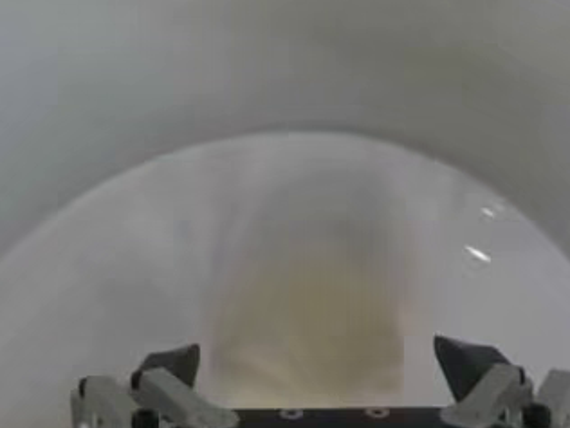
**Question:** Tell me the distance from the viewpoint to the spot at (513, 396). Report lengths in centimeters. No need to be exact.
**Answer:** 17 cm.

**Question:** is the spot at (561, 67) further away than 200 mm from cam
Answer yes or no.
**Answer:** yes

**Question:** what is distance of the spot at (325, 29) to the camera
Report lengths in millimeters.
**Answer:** 262 mm, roughly.

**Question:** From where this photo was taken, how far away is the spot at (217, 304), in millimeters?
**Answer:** Looks like 242 mm.

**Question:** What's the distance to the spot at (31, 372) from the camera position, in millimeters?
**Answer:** The depth is 223 mm.

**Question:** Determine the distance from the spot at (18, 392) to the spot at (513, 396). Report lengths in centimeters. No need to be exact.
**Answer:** About 17 cm apart.

